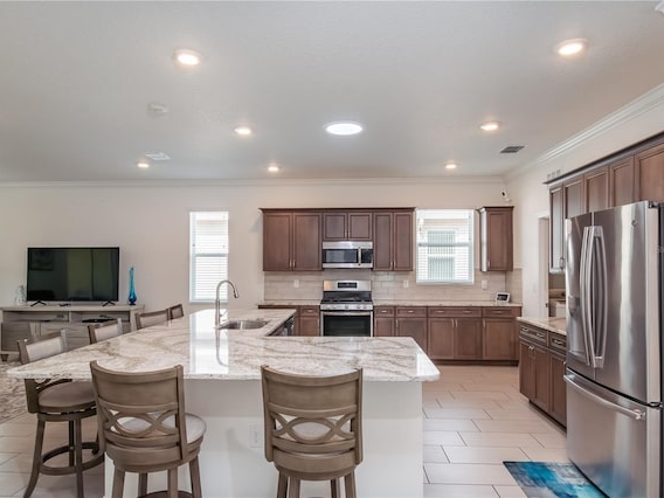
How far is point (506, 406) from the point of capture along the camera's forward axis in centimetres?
439

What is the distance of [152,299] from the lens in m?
6.72

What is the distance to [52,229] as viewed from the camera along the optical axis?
6841 millimetres

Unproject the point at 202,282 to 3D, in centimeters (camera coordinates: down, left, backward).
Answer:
(54, 209, -675)

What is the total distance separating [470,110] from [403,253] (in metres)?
3.00

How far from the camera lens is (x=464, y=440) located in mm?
3546

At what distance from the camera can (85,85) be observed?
3.03 m

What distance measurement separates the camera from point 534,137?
4.42 metres

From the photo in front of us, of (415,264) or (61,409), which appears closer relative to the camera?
(61,409)

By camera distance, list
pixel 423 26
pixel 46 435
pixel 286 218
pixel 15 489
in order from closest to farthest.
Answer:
pixel 423 26
pixel 15 489
pixel 46 435
pixel 286 218

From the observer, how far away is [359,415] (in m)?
1.89

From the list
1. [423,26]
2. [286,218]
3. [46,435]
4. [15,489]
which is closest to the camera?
[423,26]

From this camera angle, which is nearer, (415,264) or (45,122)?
(45,122)

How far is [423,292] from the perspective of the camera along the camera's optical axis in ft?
21.7

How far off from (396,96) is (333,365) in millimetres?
2106

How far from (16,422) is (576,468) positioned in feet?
15.7

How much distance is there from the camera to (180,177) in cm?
643

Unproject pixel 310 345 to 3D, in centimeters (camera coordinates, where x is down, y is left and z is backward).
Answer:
(64, 15, -280)

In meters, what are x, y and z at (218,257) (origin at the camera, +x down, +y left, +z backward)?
(0.14, 1.85, -6.75)

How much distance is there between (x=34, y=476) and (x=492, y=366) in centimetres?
542

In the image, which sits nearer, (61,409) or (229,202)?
(61,409)

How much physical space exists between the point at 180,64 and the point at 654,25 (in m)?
2.75

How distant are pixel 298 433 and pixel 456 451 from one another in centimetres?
193
